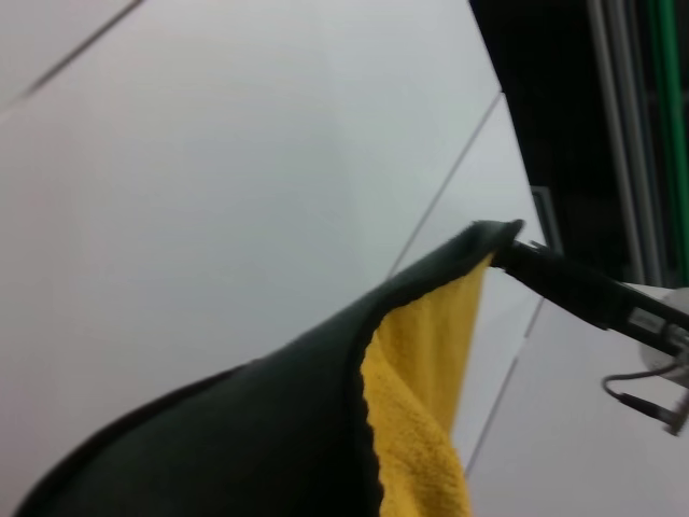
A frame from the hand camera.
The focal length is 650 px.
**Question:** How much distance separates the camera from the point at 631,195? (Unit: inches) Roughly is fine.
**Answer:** 79 inches.

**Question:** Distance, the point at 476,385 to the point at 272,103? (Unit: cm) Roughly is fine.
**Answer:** Around 51 centimetres, point to point.

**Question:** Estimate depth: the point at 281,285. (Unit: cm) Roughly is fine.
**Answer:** The camera is 61 centimetres from the point at 281,285.

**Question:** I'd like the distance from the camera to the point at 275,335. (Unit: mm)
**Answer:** Approximately 605 millimetres.

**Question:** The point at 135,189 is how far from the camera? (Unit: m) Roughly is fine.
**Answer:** Its depth is about 0.49 metres.

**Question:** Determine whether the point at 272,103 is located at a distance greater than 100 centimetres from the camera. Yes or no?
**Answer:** no

